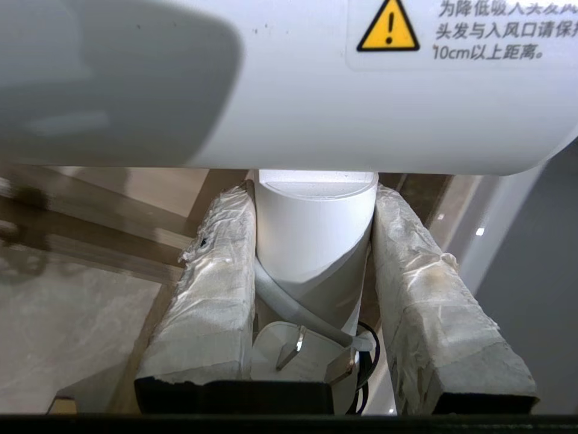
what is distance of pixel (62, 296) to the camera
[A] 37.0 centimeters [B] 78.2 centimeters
[B] 78.2 centimeters
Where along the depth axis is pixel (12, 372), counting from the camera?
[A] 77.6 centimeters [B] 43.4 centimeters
[A] 77.6 centimeters
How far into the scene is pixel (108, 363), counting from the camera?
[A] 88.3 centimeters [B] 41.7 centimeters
[A] 88.3 centimeters
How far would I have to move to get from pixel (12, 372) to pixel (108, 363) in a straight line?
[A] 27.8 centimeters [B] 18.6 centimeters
[B] 18.6 centimeters
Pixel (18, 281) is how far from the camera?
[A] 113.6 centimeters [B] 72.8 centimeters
[B] 72.8 centimeters
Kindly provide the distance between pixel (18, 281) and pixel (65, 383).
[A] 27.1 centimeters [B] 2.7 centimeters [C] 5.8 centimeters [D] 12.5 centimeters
[A] 27.1 centimeters
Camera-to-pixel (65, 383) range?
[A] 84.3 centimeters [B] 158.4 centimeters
[A] 84.3 centimeters
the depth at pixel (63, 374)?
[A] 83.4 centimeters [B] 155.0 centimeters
[A] 83.4 centimeters
